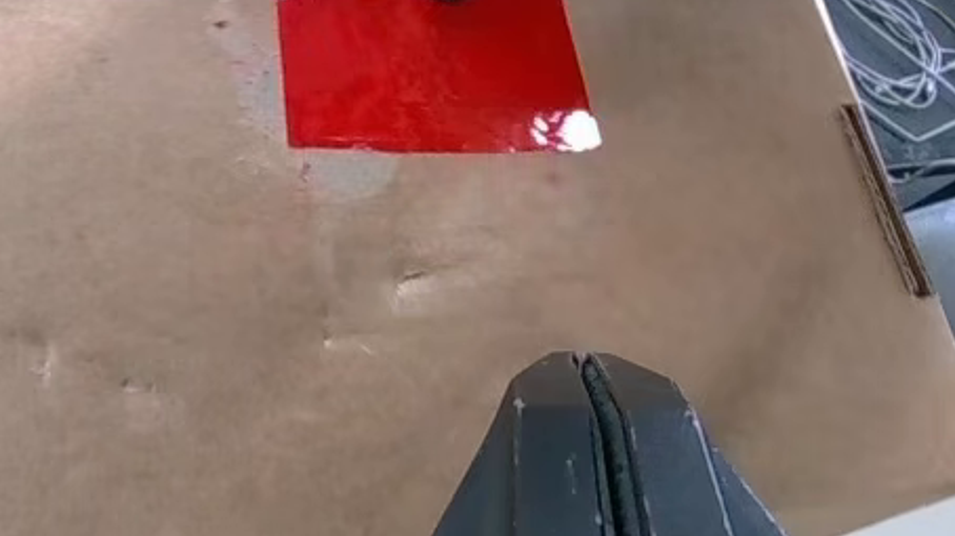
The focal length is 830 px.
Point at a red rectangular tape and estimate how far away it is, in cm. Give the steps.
Location: (392, 68)
Edges: (282, 65), (579, 65)
Apparent span = 579 - 282 = 297 px
Physical span ~ 4.4 cm
Depth = focal length * physical span / apparent span = 830 * 4.4 / 297 = 12.3 cm
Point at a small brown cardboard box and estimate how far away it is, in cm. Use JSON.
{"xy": [181, 362], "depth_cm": 9.6}
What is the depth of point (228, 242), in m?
0.103
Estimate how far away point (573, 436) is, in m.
0.072
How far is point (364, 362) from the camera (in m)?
0.101
